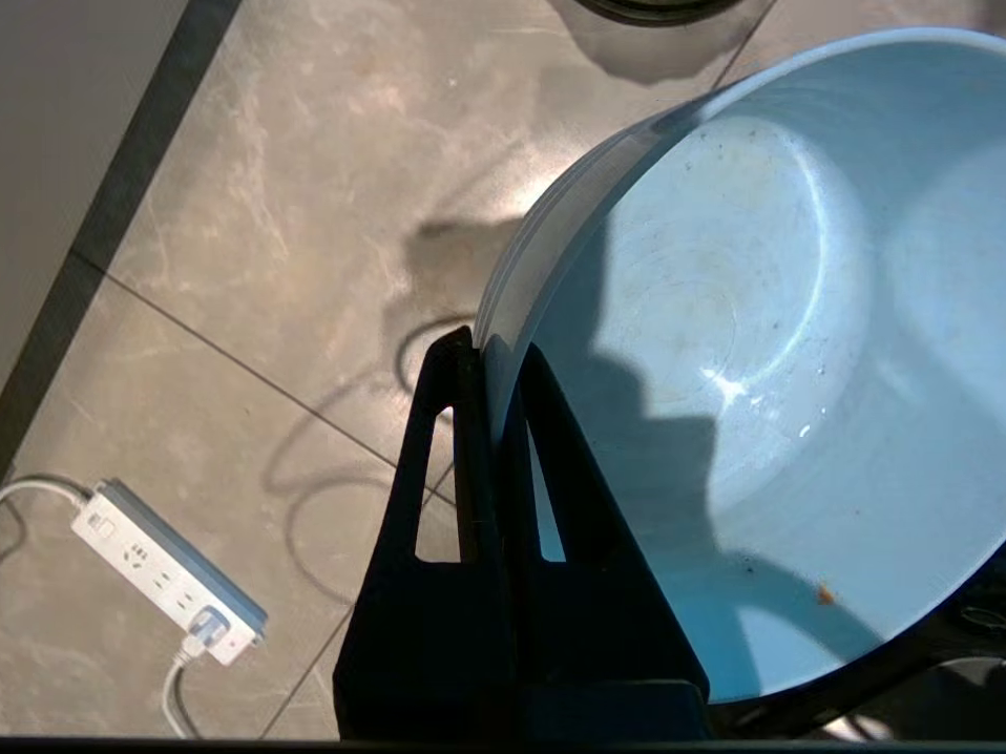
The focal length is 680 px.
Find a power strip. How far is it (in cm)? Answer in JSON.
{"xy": [122, 528], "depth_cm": 69.1}
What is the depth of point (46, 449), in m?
0.72
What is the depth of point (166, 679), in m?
0.76
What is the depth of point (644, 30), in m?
0.55
